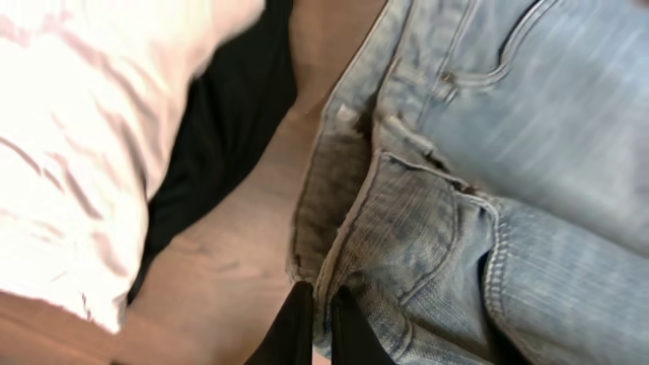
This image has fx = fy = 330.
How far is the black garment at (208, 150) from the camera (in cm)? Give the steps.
Actual size ≈ 6.5 cm
Edges: (178, 132), (247, 174)
Size in the image = sqrt((247 - 178)^2 + (174 - 132)^2) = 81 px
Distance = focal length * actual size / size in the image = 330 * 6.5 / 81 = 26.5 cm
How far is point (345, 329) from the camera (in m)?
0.07
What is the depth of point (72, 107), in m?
0.25
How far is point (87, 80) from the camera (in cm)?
24.3
